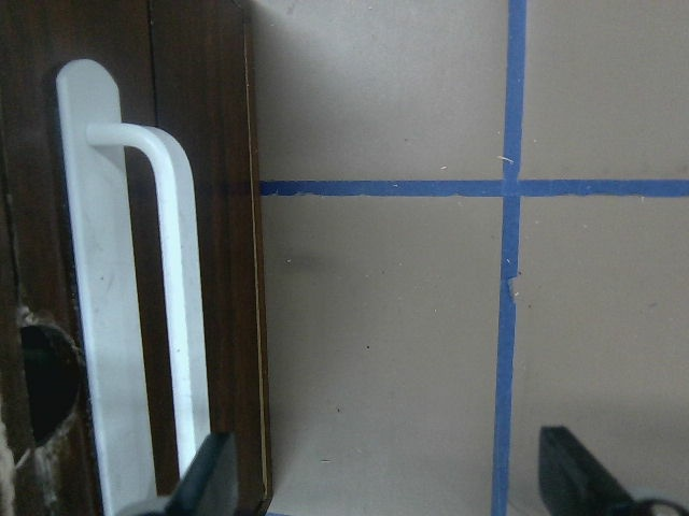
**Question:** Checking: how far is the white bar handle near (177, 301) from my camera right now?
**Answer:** roughly 0.170 meters

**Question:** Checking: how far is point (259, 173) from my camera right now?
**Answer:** roughly 0.327 meters

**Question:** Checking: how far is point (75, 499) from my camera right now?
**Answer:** roughly 0.167 meters

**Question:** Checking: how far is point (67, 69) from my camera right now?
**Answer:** roughly 0.158 meters

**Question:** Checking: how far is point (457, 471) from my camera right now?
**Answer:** roughly 0.331 meters

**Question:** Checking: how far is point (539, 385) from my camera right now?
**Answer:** roughly 0.311 meters

